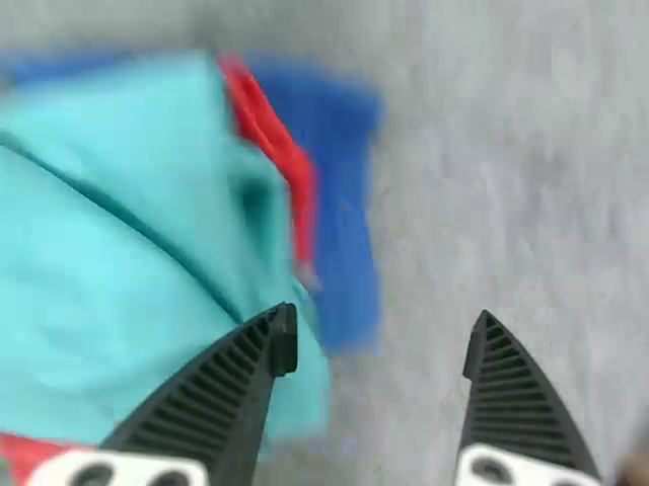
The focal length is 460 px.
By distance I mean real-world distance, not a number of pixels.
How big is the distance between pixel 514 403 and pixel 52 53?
0.264 m

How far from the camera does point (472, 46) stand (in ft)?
0.746

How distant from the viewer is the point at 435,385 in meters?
0.235

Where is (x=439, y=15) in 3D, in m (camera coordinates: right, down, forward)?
(0.052, -0.113, 0.227)

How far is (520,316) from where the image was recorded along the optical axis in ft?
0.763

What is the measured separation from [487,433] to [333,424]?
0.549 ft

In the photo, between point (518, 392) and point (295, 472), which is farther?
point (295, 472)

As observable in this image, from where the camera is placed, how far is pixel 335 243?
23.3cm

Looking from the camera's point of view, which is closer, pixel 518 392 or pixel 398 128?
pixel 518 392

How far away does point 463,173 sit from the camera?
0.757 feet

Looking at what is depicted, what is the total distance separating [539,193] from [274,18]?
0.159m

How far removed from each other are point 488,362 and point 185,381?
65 millimetres

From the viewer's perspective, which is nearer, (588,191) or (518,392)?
(518,392)

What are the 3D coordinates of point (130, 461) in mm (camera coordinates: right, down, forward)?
(-32, 34, 72)

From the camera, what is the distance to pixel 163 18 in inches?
9.09

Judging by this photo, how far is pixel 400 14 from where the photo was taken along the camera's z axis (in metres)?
0.227

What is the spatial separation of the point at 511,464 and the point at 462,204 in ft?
0.567

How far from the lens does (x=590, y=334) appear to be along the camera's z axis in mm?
231

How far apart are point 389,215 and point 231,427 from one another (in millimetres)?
162

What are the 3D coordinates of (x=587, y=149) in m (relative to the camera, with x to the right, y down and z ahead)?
(0.126, -0.047, 0.228)

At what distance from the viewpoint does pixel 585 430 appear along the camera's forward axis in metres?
0.231
